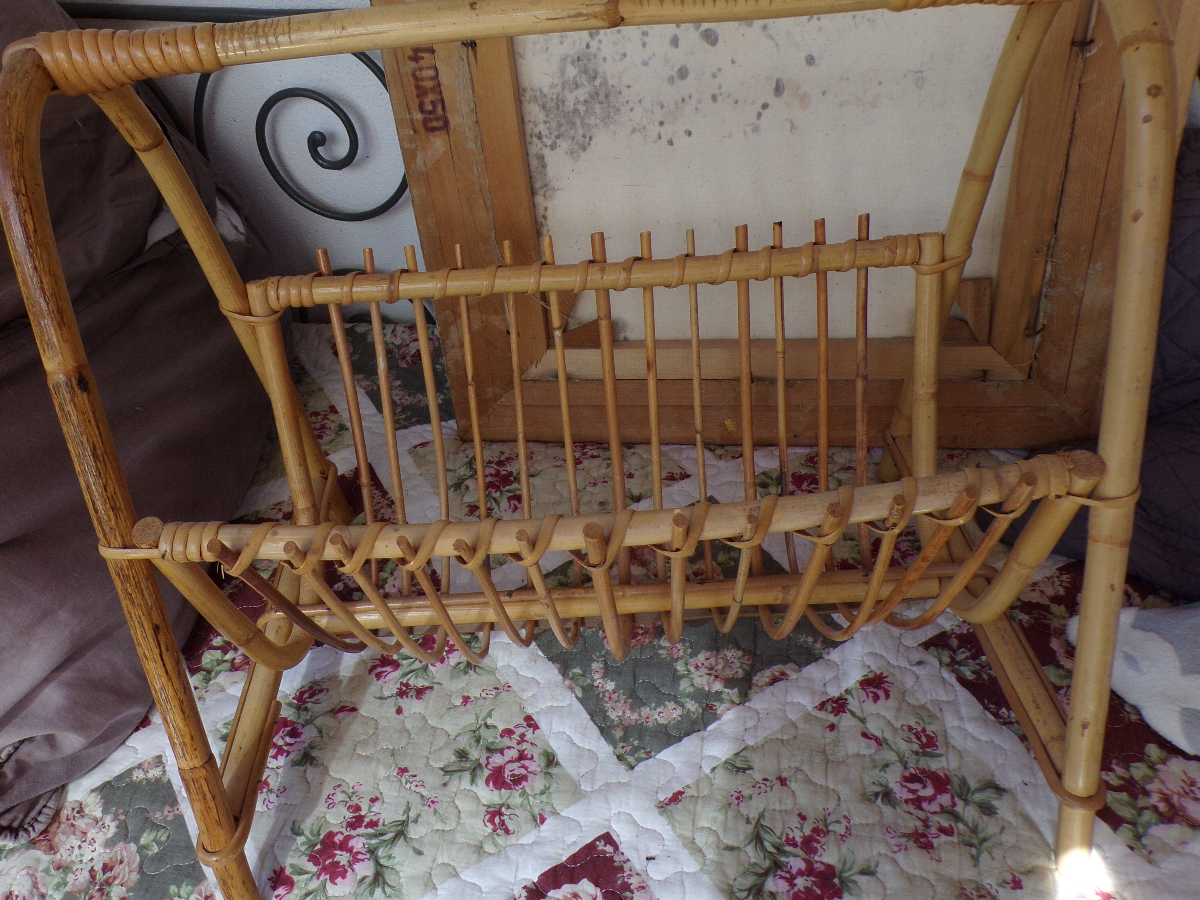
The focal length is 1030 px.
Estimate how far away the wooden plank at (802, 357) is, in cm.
82.9
